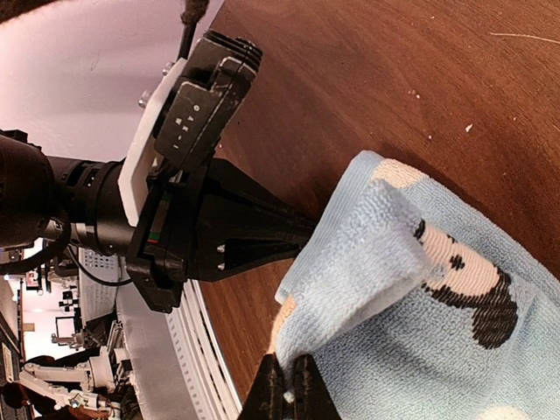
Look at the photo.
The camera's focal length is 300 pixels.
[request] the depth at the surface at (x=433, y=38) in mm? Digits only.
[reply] 132
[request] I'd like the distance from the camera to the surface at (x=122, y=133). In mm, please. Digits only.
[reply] 512
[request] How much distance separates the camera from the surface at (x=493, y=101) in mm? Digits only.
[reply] 111
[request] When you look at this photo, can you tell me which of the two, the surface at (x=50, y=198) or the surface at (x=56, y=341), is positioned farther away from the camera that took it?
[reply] surface at (x=56, y=341)
